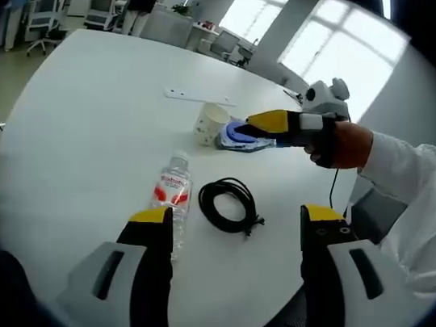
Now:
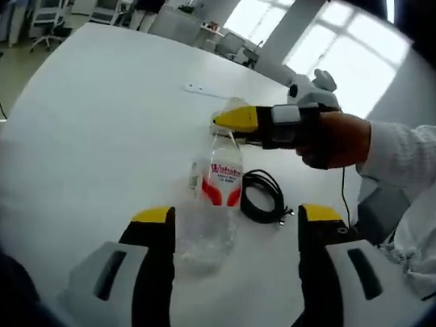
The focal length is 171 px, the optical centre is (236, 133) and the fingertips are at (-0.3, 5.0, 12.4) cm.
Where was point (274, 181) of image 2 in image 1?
[247, 189]
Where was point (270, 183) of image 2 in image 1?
[242, 191]
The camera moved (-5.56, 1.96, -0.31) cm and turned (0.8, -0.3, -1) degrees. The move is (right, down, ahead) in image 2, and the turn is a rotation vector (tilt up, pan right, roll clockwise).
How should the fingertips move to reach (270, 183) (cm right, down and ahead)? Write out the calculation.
Match in image 1: (242, 191)
Lens distortion: small
Without the rotation = (242, 191) rotated by (-0.8, 0.3, 1) degrees = (242, 194)
Parallax in x = 242 - 270 = -28 px
Pixels from centre = 242 - 236 = 6 px
Depth = (focal length · move right - pixels from centre · move ahead) / parallax = (171 · (-5.56) - 6 · (-0.31)) / (-28) = (-950.76 - (-1.86)) / (-28) = -948.9 / (-28) = 33.9 cm
Right of the camera ≈ 6.9 cm
Down from the camera ≈ 10.5 cm
Offset = (right, down, depth) - fingertips = (6.9, 10.5, 33.9) - (-0.3, 5.0, 12.4) = (7.2, 5.5, 21.5) cm
Between the fingers? no
